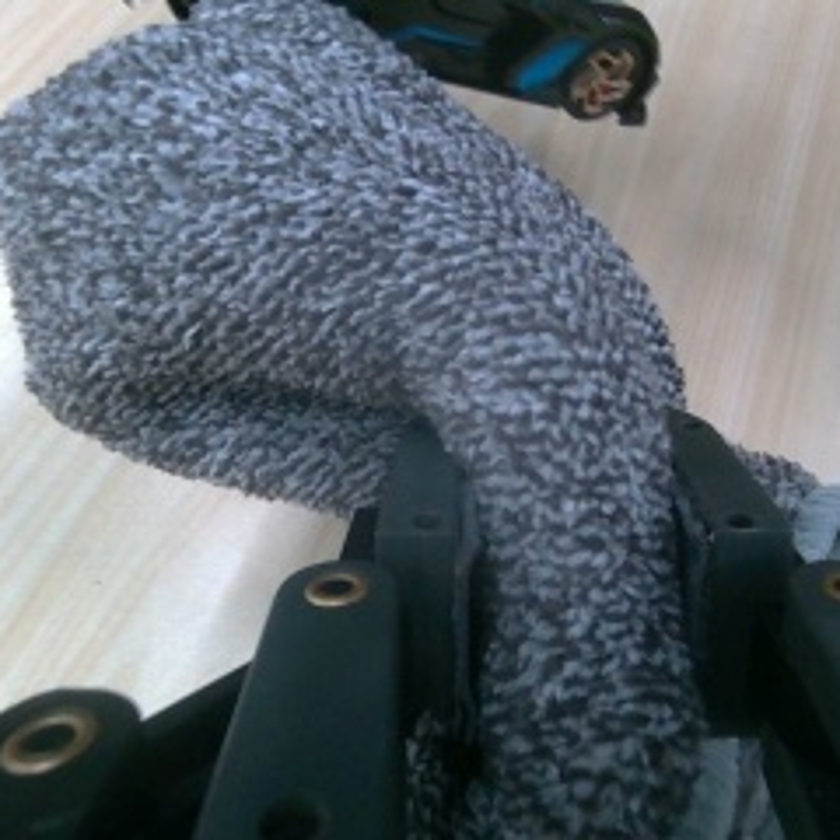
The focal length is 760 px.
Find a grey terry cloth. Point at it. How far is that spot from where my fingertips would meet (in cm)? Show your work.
Where the fingertips would meet: pixel (544, 471), depth ≈ 11.4 cm
Grey terry cloth: pixel (306, 271), depth ≈ 7.9 cm
Ahead = object depth − fingertip depth = 7.9 − 11.4 = -3.5 cm
Right of the fingertips ≈ -2.8 cm
Down from the fingertips ≈ -2.3 cm
Distance = √(ahead² + right² + down²) = √((-3.5)² + (-2.8)² + (-2.3)²) = 5.0 cm
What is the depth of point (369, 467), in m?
0.099
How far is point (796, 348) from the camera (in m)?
0.227
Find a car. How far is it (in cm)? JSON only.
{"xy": [565, 54], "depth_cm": 17.2}
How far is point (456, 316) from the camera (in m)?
0.083
